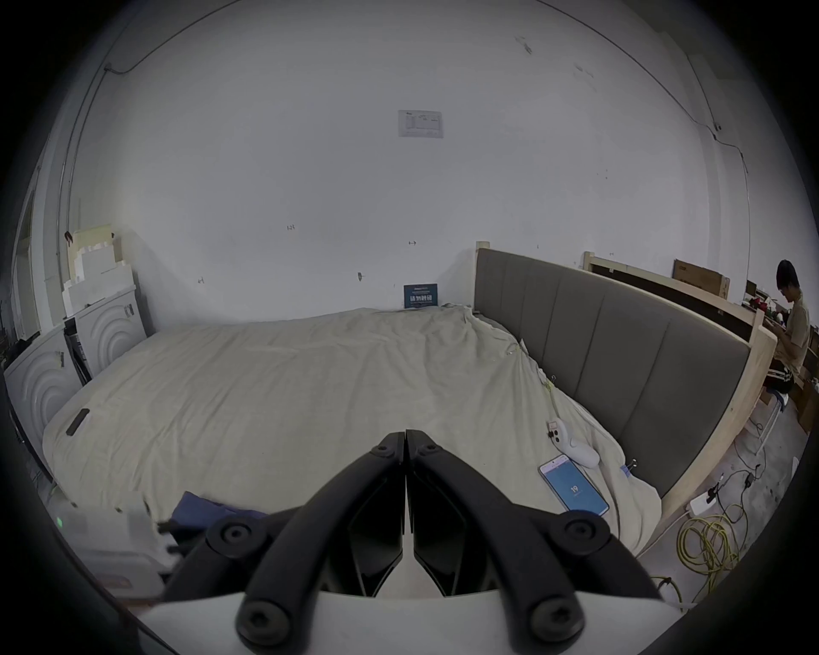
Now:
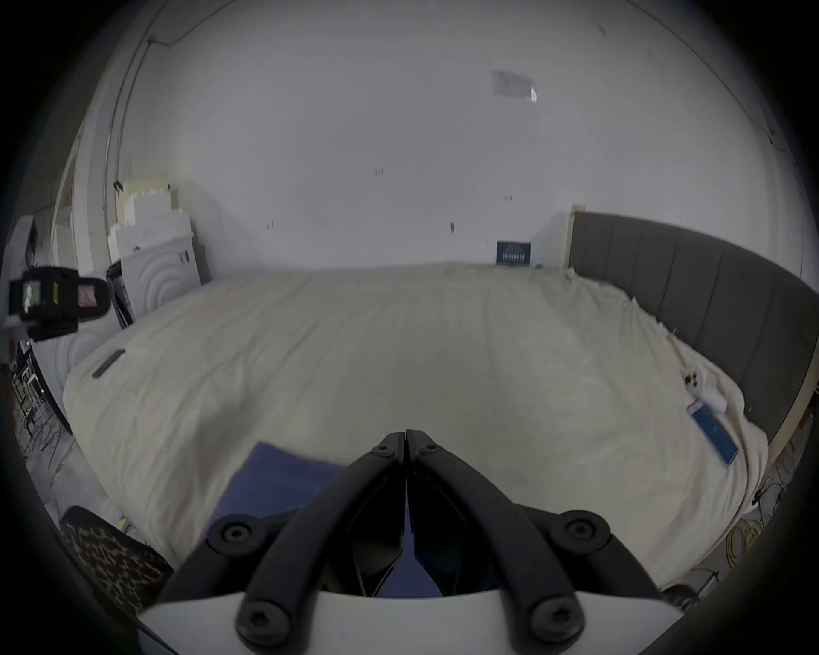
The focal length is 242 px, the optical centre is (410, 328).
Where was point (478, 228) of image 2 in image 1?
[384, 275]
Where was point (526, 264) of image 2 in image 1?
[434, 304]
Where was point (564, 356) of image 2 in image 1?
[414, 418]
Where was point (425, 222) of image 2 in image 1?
[334, 273]
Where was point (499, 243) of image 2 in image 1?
[406, 287]
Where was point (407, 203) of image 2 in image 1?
[317, 256]
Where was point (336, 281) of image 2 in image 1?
[253, 340]
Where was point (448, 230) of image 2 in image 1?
[356, 278]
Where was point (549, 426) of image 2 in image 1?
hidden
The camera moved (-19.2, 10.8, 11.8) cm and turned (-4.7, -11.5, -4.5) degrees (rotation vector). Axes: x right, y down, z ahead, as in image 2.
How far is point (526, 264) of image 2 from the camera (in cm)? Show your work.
Same point in image 1: (434, 304)
Lens distortion: too large to triangulate
Depth by eye ≈ 111.8 cm
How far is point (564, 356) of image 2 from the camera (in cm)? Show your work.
Same point in image 1: (414, 418)
Lens distortion: too large to triangulate
Depth by eye ≈ 39.2 cm
